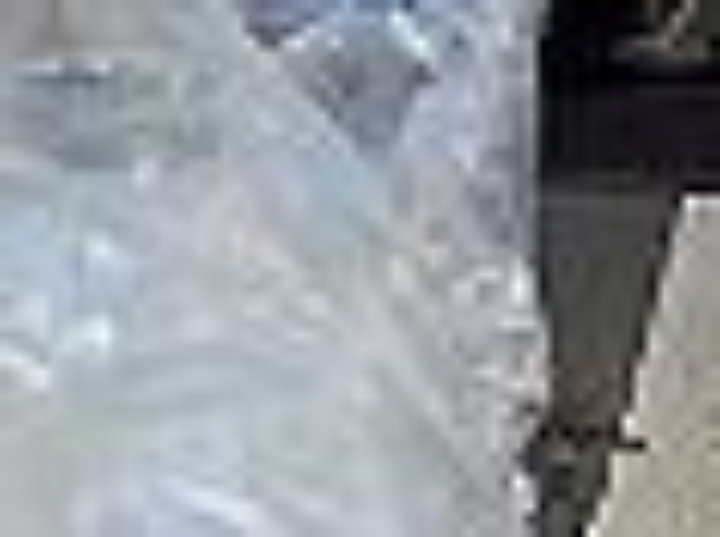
Prompt: Compute the depth of pixel (665, 518) in camera coordinates.
Response: It's roughly 1088 mm from the lens.

Prompt: Compute the depth of pixel (677, 372) in camera coordinates.
Response: It's roughly 1084 mm from the lens.

Prompt: Compute the depth of pixel (713, 530) in camera coordinates.
Response: It's roughly 1122 mm from the lens.

Prompt: Compute the depth of pixel (677, 506) in camera coordinates.
Response: It's roughly 1095 mm from the lens.

Prompt: Please estimate how far pixel (677, 372) lies from pixel (677, 506).
Response: 122 mm

Prompt: How much distance lies between pixel (713, 530) and pixel (665, 518), point to point?
Response: Looks like 61 mm.

